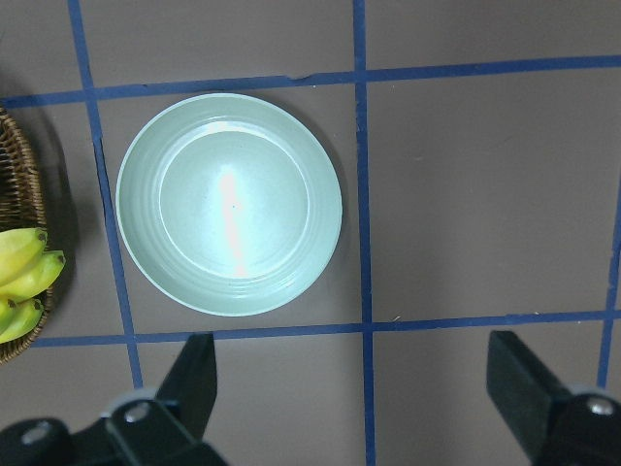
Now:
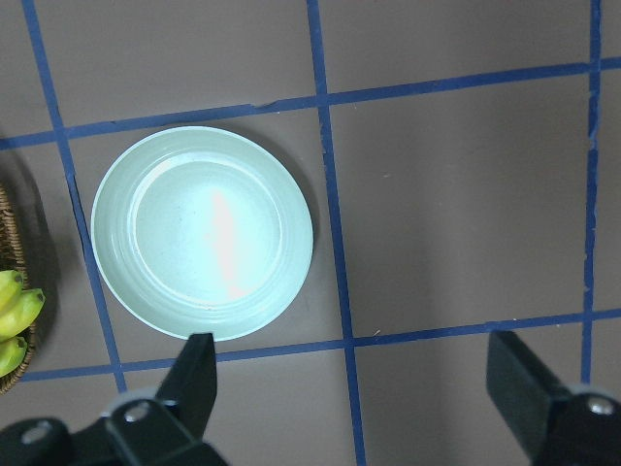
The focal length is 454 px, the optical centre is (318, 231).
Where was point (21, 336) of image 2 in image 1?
[38, 298]
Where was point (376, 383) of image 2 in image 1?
[392, 370]
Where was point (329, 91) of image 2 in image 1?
[368, 68]
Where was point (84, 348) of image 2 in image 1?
[98, 315]
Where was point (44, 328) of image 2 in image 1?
[59, 292]
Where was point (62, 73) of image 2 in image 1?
[96, 31]
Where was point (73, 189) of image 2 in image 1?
[99, 152]
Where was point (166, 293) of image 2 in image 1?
[186, 264]
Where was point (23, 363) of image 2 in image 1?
[37, 327]
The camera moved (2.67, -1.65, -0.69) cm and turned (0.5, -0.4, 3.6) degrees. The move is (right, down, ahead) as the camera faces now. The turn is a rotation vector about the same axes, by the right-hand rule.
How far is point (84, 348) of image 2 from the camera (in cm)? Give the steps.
Same point in image 1: (98, 315)
Lens distortion: small
With the camera's turn undone = (98, 315) rotated by (-0.5, 0.4, -3.6) degrees = (107, 332)
Disparity in x = 107 - 84 = 23 px
Pixels from centre = 107 - 318 = -211 px
Depth = (focal length · move right - pixels from centre · move ahead) / disparity = (454 · 2.67 - (-211) · (-0.69)) / 23 = (1212.18 - 145.59) / 23 = 1066.59 / 23 = 46.4 cm
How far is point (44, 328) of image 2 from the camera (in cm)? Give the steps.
Same point in image 1: (59, 292)
Lens distortion: small
With the camera's turn undone = (59, 292) rotated by (-0.5, 0.4, -3.6) degrees = (67, 312)
Disparity in x = 67 - 44 = 23 px
Pixels from centre = 67 - 318 = -251 px
Depth = (focal length · move right - pixels from centre · move ahead) / disparity = (454 · 2.67 - (-251) · (-0.69)) / 23 = (1212.18 - 173.19) / 23 = 1038.99 / 23 = 45.2 cm
